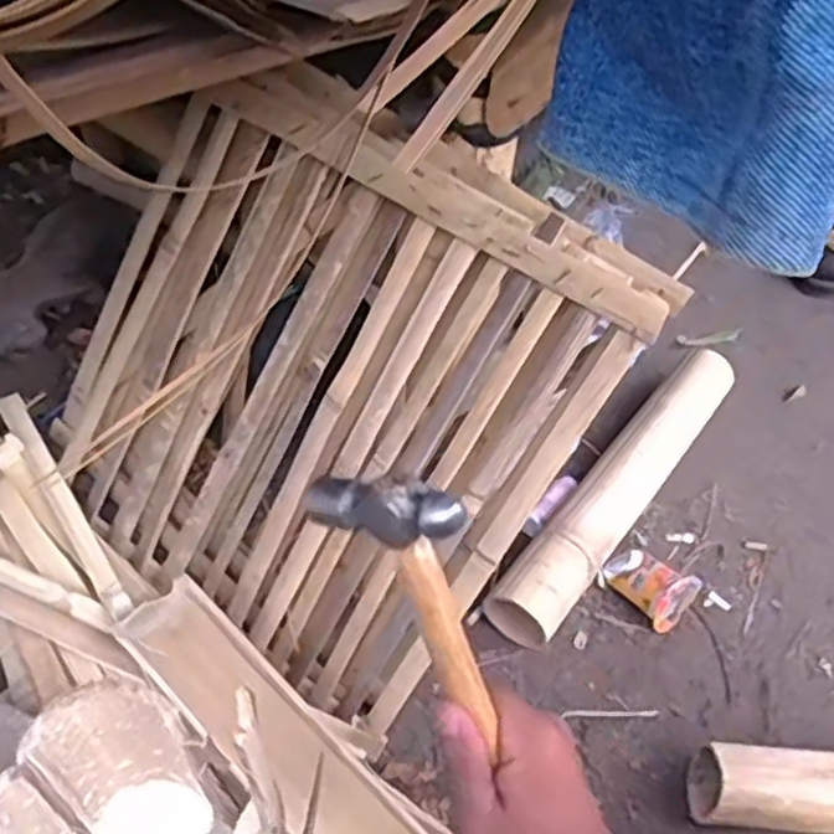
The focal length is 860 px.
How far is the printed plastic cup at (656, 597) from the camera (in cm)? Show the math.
Endpoints: (604, 564), (679, 620)
Real size ≈ 10.4 cm
Size in the image = √((679 − 604)² + (620 − 564)²) = 94 px
Depth = focal length × real size / size in the image = 860 × 10.4 / 94 = 95.1 cm
